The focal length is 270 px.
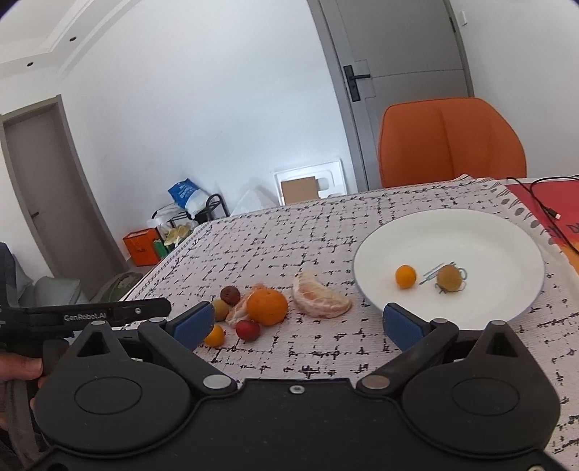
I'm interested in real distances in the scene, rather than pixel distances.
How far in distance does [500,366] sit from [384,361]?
0.168 meters

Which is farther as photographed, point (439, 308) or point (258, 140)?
point (258, 140)

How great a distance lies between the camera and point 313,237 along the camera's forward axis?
0.424m

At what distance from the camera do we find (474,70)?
1.116m

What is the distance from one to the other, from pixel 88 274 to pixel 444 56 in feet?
11.229

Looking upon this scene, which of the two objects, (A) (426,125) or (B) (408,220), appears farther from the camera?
(A) (426,125)

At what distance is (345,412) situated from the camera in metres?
0.047

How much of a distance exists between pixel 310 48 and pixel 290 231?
1.480 meters

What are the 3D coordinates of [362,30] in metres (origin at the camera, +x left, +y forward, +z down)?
(-0.390, 1.239, -1.260)

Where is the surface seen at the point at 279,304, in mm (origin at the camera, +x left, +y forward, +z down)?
(18, 273, 67)

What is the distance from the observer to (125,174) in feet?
6.925

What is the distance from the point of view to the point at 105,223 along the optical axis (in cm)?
228.8

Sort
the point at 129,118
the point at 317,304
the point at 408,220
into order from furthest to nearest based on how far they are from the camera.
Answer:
1. the point at 129,118
2. the point at 408,220
3. the point at 317,304

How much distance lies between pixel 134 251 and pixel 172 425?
285.4cm

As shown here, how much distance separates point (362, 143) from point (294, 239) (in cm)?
138.3

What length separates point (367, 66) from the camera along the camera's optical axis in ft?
4.449

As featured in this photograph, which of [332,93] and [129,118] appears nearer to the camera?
[332,93]

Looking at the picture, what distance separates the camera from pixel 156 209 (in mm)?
2226

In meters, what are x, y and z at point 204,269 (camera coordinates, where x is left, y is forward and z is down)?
(0.156, 0.434, 0.051)

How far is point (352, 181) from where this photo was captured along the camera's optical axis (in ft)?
5.767

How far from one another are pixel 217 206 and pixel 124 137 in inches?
44.42

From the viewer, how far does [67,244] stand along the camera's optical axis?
1.853 m

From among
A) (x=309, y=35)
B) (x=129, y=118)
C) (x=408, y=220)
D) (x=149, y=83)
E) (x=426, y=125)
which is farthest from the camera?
(x=129, y=118)
